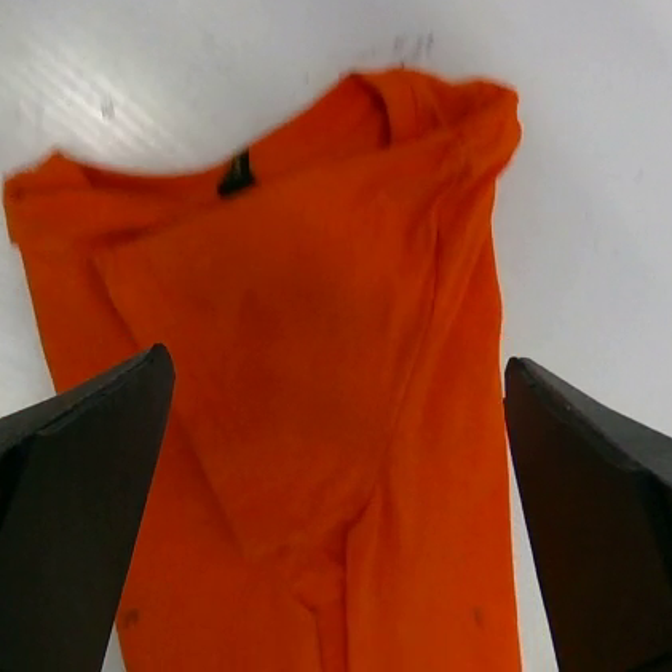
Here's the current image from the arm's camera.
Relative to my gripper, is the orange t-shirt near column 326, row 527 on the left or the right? For the orange t-shirt near column 326, row 527, it's left.
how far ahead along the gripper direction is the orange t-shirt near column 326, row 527 About 3.2 centimeters along the axis.
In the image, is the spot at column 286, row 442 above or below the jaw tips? In the image, the spot at column 286, row 442 is below the jaw tips.
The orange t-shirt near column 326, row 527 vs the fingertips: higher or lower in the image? The orange t-shirt near column 326, row 527 is lower in the image.
